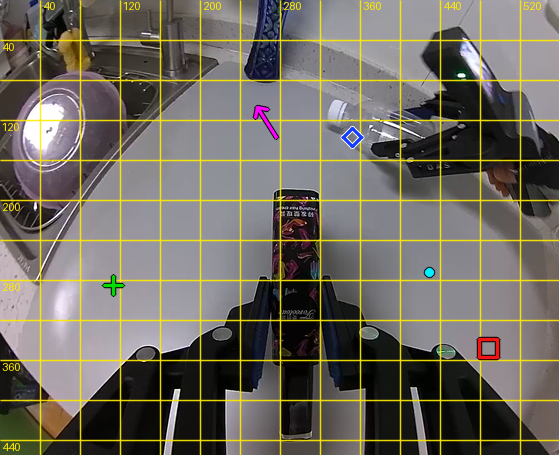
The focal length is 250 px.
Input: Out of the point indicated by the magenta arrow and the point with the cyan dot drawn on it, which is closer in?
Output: point with the cyan dot drawn on it
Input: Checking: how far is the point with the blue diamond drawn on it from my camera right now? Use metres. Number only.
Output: 0.285
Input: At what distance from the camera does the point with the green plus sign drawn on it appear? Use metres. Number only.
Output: 0.186
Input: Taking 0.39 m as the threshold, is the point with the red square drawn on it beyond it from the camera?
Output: no
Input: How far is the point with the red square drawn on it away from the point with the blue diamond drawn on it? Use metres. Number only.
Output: 0.320
